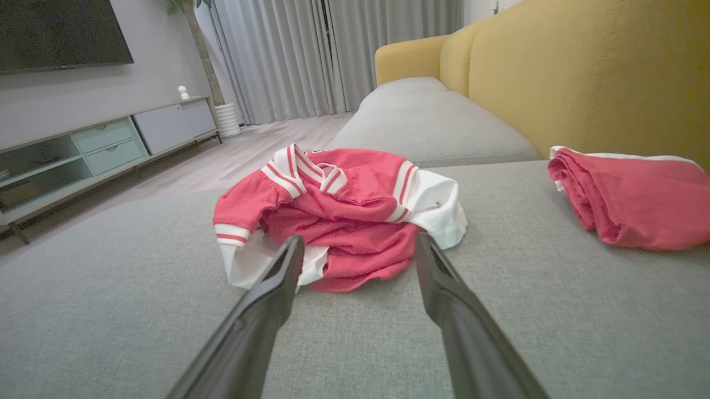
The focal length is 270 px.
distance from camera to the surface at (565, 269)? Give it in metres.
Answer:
0.216
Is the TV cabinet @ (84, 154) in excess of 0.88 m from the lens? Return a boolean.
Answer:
true
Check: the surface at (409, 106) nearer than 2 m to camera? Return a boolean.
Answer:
true
